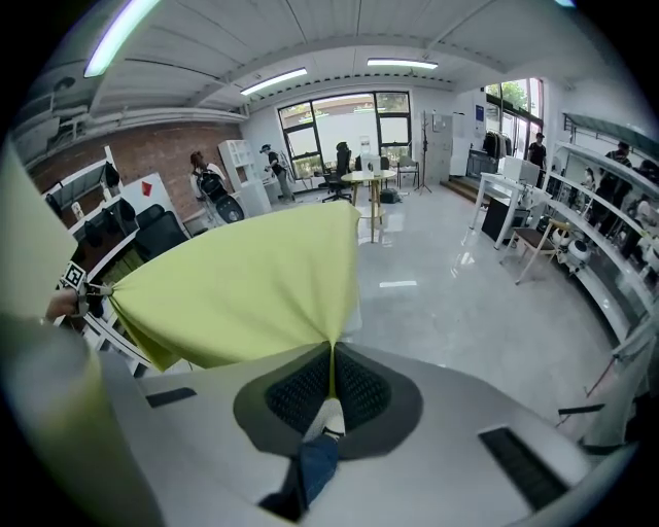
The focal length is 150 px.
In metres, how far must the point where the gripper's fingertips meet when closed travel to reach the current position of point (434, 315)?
1.73

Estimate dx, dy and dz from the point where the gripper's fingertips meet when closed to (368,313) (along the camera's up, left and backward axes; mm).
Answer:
(-423, -432, -1468)

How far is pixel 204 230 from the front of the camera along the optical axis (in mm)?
1968

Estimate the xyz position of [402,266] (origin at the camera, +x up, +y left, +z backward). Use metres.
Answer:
(0.020, -1.006, -2.001)

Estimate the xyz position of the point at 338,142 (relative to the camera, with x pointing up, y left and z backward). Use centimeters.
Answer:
(486.3, -43.5, -518.6)

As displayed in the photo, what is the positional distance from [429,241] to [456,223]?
41.16 inches

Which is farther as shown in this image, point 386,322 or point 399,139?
point 399,139

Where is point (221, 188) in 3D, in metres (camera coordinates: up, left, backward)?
(1.415, 1.885, -2.356)

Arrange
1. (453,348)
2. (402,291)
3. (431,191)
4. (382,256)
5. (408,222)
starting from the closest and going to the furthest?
(453,348)
(402,291)
(382,256)
(408,222)
(431,191)

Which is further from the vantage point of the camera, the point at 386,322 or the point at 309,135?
the point at 309,135

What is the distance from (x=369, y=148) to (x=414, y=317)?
5.75 metres

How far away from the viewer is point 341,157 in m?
3.40

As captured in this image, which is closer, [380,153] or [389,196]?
[389,196]

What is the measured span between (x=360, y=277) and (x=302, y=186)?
5.60 meters

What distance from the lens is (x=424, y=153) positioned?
11.181 ft

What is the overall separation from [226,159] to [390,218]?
16.825 feet

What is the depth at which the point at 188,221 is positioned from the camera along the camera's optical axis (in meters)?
2.62

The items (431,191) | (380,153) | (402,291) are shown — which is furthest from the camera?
(380,153)

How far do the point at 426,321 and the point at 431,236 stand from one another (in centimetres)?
169.6

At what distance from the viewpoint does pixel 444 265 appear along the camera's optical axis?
1857mm

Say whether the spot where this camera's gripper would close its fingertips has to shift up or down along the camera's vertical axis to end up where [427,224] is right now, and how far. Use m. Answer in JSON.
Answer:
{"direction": "up", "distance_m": 0.876}

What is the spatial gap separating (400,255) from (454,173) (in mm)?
5590

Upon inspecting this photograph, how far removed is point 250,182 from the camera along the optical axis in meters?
4.53

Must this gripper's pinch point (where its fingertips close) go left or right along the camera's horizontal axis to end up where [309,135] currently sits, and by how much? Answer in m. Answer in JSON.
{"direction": "left", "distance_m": 0.682}

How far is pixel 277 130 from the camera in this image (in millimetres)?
4773

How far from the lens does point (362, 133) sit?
4.88 m

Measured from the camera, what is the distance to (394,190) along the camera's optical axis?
3.62m
